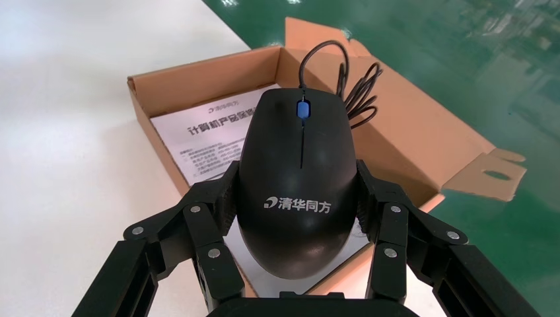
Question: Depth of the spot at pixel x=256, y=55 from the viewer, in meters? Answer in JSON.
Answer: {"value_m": 0.305}

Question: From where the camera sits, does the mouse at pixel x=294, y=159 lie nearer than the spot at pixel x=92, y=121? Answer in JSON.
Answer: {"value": true}

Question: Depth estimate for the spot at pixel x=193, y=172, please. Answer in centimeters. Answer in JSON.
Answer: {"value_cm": 24.7}

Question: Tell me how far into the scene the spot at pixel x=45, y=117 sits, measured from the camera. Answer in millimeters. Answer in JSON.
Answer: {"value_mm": 269}

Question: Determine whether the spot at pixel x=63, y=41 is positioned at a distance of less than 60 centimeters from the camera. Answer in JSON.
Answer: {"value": true}

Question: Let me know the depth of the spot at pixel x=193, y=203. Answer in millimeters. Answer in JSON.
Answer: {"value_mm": 115}

